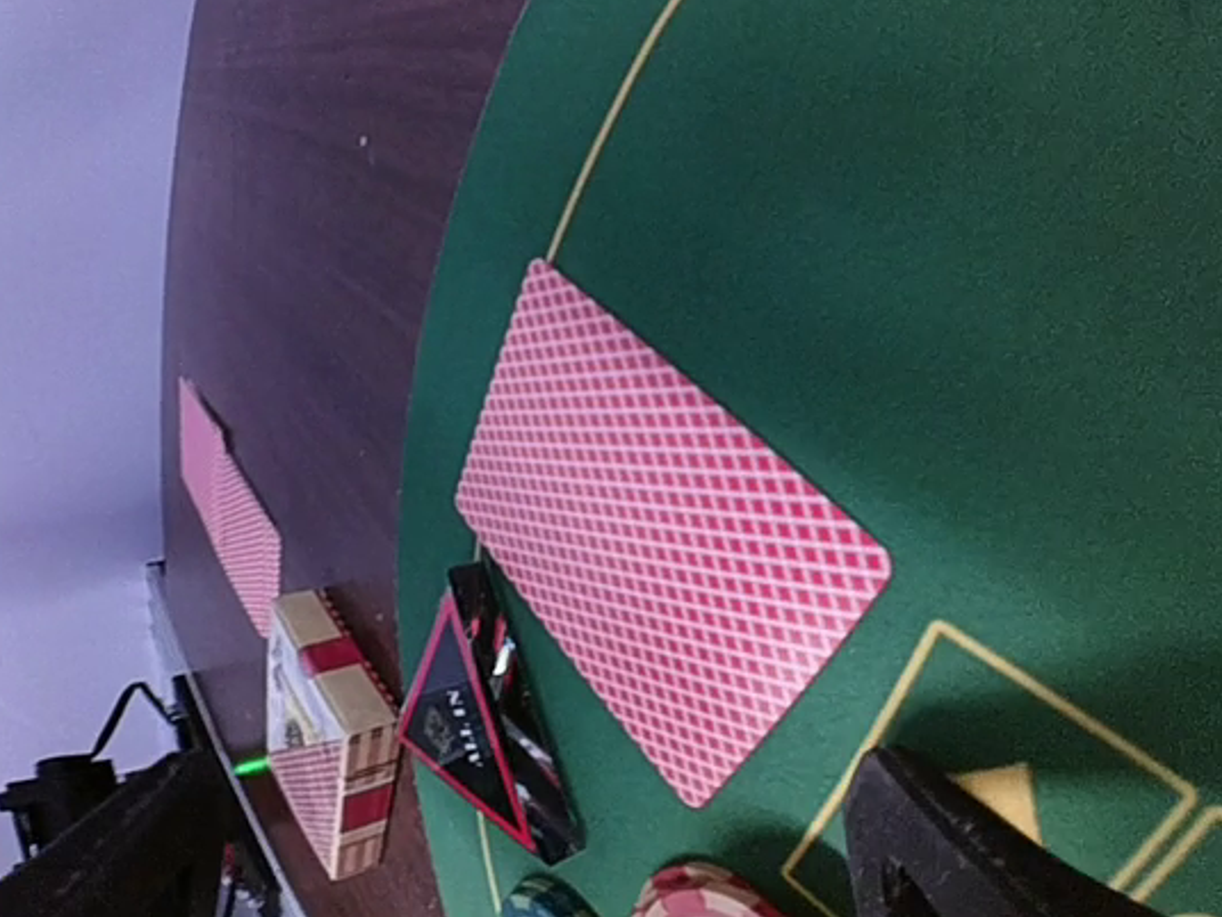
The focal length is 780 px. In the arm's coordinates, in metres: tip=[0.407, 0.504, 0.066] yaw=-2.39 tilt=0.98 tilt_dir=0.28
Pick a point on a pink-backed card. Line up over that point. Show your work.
Pink-backed card: pixel (698, 578)
Where the gripper would land: (731, 723)
Error right in the image: about -0.007 m
Error up in the image: about 0.025 m
Image right, in the arm's axes = (cos(yaw), sin(yaw)) = (cos(-2.39), sin(-2.39)) = (-0.731, -0.683)
Image up, in the arm's axes = (-sin(yaw), cos(yaw)) = (0.683, -0.731)
Move = error right * image right + error up * image up = -0.007 * (-0.731, -0.683) + 0.025 * (0.683, -0.731) = (0.022, -0.013) m
New position = tip + move = (0.407, 0.504) + (0.022, -0.013) = (0.429, 0.491) m
Length of the move = sqrt(0.022^2 + (-0.013)^2) = 0.026 m
Already lined up (within 0.02 m)? 0.026 >= 0.02, so no
